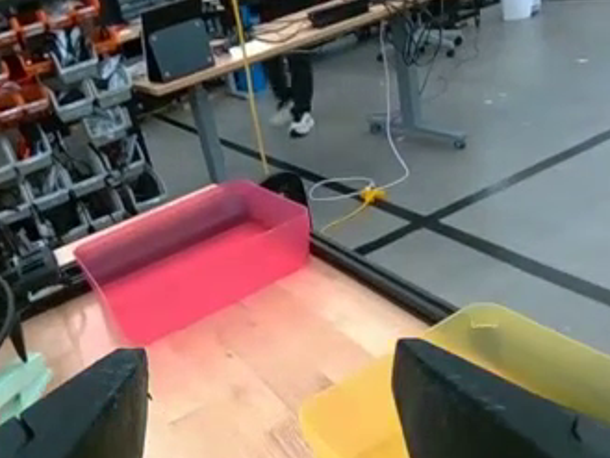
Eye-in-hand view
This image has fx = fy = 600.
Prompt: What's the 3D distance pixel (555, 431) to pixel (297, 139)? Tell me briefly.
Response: approx 147.4 inches

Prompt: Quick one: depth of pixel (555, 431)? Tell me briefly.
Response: It's about 2.9 inches away.

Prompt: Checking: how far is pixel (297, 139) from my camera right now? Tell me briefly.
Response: Roughly 148.6 inches from the viewpoint.

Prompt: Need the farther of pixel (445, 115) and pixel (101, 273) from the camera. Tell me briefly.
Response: I'd go with pixel (445, 115).

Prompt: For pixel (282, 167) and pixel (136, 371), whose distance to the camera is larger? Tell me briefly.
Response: Pixel (282, 167), it's more distant.

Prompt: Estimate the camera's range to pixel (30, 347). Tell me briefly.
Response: About 26.2 inches.

